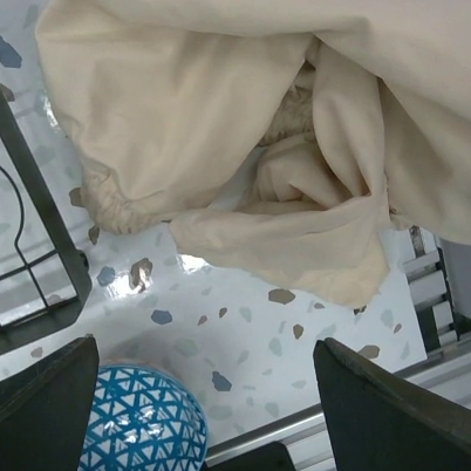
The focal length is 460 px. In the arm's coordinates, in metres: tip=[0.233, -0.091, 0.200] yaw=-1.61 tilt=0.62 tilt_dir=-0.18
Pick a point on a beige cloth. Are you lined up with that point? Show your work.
Beige cloth: at (442, 99)
Spot straight below the gripper: (180, 244)
Gap right in the image ≈ 0.097 m
Gap up in the image ≈ 0.082 m
Image right, in the arm's axes = (cos(yaw), sin(yaw)) = (cos(-1.61), sin(-1.61)) = (-0.039, -0.999)
Image up, in the arm's axes = (-sin(yaw), cos(yaw)) = (0.999, -0.039)
Move = gap right * image right + gap up * image up = 0.097 * (-0.039, -0.999) + 0.082 * (0.999, -0.039) = (0.078, -0.100) m
Target = tip + move = (0.233, -0.091) + (0.078, -0.100) = (0.311, -0.191) m
Distance to move = sqrt(0.078^2 + (-0.100)^2) = 0.127 m
Lined up (within 0.02 m)? 0.127 >= 0.02, so no
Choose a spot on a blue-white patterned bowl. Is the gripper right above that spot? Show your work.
Blue-white patterned bowl: at (145, 439)
Spot straight below the gripper: (180, 244)
Gap right in the image ≈ -0.030 m
Gap up in the image ≈ -0.154 m
Image right, in the arm's axes = (cos(yaw), sin(yaw)) = (cos(-1.61), sin(-1.61)) = (-0.039, -0.999)
Image up, in the arm's axes = (-sin(yaw), cos(yaw)) = (0.999, -0.039)
Move = gap right * image right + gap up * image up = -0.030 * (-0.039, -0.999) + (-0.154) * (0.999, -0.039) = (-0.153, 0.036) m
Target = tip + move = (0.233, -0.091) + (-0.153, 0.036) = (0.080, -0.055) m
Distance to move = sqrt((-0.153)^2 + 0.036^2) = 0.157 m
Lined up (within 0.02 m)? 0.157 >= 0.02, so no
